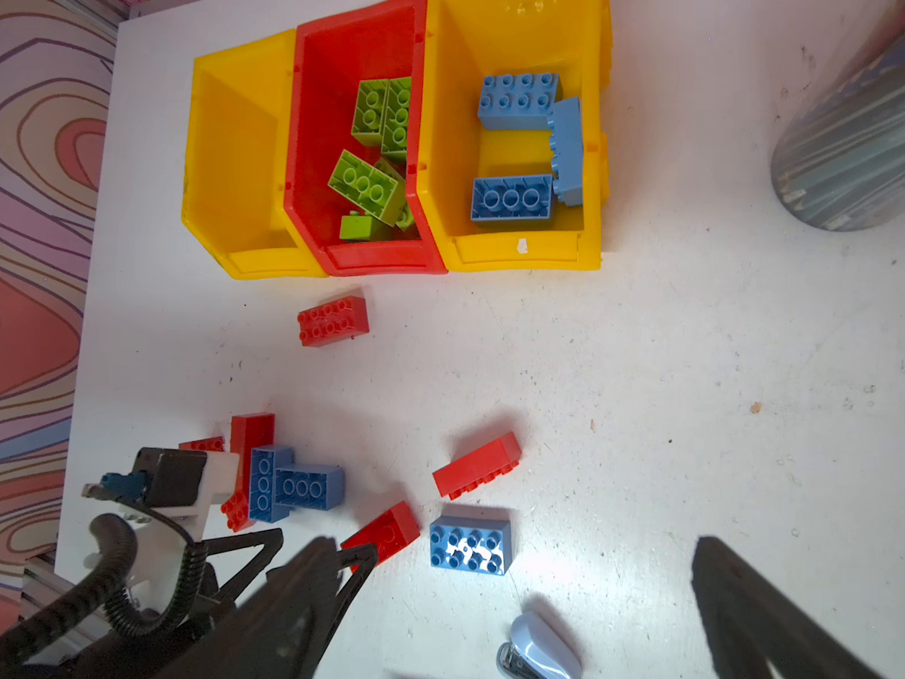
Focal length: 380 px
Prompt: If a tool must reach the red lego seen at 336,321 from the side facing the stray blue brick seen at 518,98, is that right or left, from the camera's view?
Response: right

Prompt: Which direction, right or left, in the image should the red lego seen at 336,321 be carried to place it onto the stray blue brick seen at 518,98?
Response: right

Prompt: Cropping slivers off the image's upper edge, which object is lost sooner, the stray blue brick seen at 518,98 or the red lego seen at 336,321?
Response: the stray blue brick

